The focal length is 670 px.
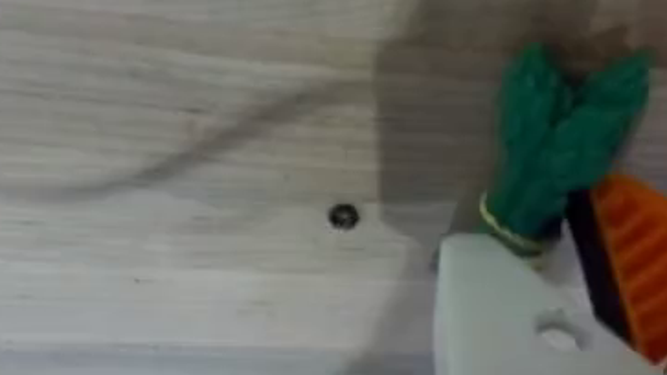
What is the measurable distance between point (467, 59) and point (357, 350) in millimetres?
119

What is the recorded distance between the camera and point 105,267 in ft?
0.71

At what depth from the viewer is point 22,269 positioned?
219 mm

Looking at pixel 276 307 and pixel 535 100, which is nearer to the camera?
pixel 535 100

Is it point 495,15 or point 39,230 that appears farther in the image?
point 39,230

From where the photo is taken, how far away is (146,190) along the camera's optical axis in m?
0.20

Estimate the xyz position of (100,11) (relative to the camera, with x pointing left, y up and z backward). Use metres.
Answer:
(0.054, 0.041, -0.164)

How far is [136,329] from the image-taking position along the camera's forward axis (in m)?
0.24

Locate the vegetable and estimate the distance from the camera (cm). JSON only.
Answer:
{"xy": [555, 136], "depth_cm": 16.9}

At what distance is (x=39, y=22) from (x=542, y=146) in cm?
12.7

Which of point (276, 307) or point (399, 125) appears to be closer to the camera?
point (399, 125)

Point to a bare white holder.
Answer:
(515, 357)

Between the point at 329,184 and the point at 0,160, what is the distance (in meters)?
0.09

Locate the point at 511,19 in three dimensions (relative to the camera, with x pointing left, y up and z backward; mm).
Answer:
(-43, 41, -159)

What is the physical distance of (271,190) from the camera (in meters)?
0.20

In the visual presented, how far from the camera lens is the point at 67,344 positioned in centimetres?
24.2

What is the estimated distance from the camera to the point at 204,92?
177mm

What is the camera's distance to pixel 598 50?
163 mm

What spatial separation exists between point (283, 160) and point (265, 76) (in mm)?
27
